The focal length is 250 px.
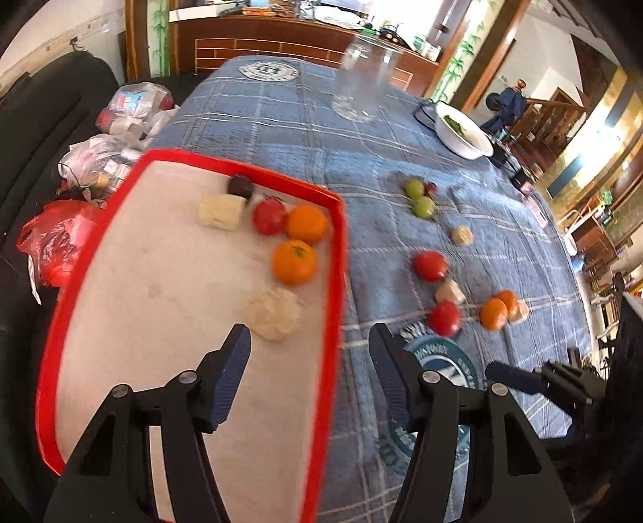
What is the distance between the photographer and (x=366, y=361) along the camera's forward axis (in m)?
0.19

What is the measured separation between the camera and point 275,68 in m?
0.40

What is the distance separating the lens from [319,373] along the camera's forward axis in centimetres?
16.8

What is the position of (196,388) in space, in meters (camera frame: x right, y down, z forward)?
(-0.037, 0.041, 0.068)

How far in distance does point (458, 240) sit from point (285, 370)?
0.825ft

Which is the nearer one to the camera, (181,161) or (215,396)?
(215,396)

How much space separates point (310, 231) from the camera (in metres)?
0.20

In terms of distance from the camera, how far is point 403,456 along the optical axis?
0.15 metres

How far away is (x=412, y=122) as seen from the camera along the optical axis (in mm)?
424

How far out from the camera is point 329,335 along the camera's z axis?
17.6cm

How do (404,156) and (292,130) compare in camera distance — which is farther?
(404,156)

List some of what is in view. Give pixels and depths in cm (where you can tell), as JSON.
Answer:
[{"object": "white bowl", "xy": [461, 131], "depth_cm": 37.8}, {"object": "glass mug", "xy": [364, 78]}, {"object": "red-rimmed tray", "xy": [340, 258], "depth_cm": 19.8}, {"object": "dark plum", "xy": [240, 185], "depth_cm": 20.4}, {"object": "tomato", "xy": [269, 217], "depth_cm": 19.6}]

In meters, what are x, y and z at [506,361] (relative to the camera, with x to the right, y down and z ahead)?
(0.241, 0.119, 0.212)

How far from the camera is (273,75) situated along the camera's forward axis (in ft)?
1.26

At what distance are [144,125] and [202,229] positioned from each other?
0.72 m

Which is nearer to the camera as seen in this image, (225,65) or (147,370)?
(147,370)

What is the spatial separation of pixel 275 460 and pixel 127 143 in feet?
2.50

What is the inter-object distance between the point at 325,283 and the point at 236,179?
11.9cm
